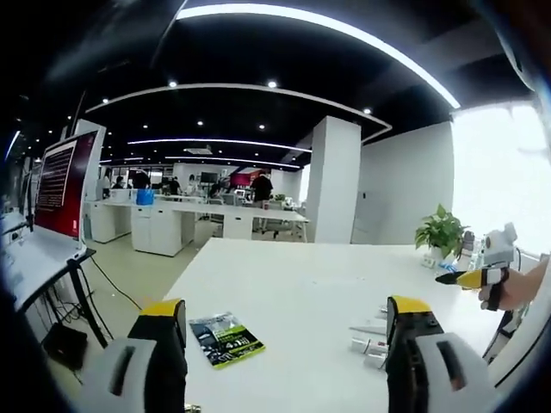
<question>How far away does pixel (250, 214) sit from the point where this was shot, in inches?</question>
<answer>96.7 in</answer>
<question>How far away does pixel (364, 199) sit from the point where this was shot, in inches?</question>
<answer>142.0 in</answer>
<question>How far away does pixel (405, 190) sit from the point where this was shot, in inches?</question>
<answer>99.7 in</answer>
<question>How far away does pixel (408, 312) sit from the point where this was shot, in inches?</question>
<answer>2.8 in</answer>
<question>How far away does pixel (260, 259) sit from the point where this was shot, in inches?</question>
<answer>32.7 in</answer>
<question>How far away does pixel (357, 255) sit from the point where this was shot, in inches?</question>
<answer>39.7 in</answer>
